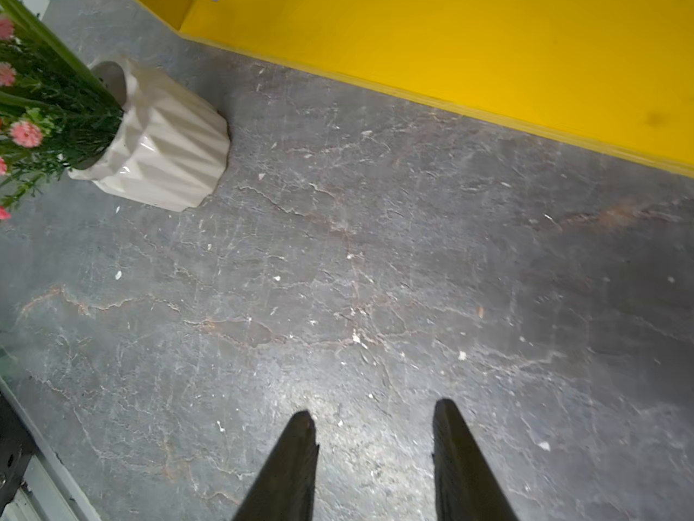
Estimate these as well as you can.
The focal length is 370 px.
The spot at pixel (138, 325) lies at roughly 12.7 in from the camera.
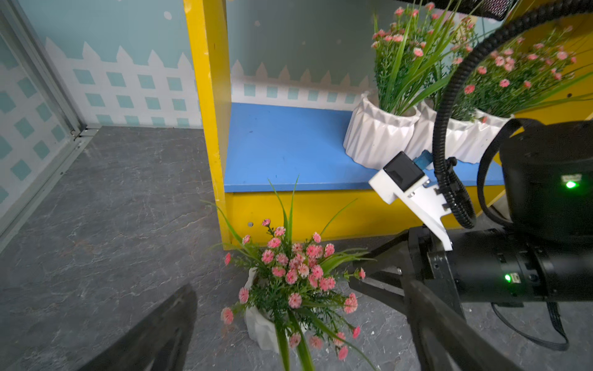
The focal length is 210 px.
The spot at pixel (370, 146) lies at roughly 11.4 in from the camera.
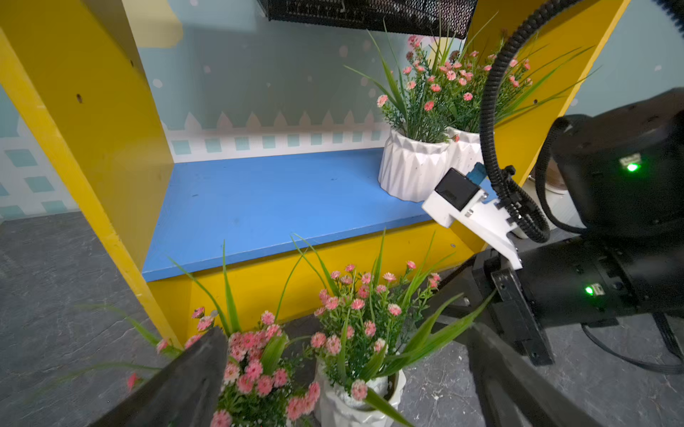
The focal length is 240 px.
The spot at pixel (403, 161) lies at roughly 12.2 in from the camera.
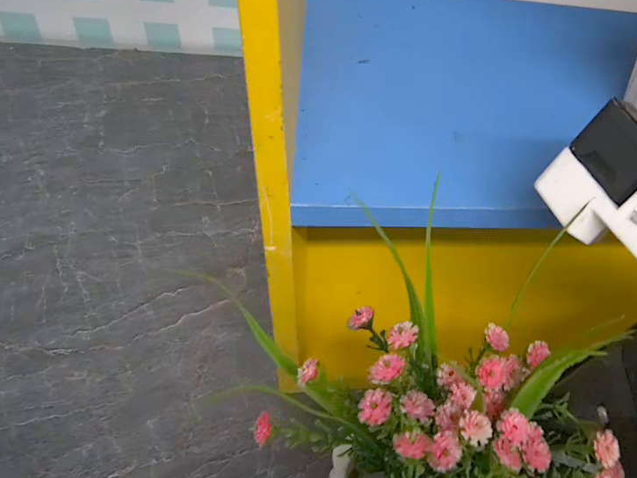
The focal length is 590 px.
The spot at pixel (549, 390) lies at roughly 7.2 in from the camera.
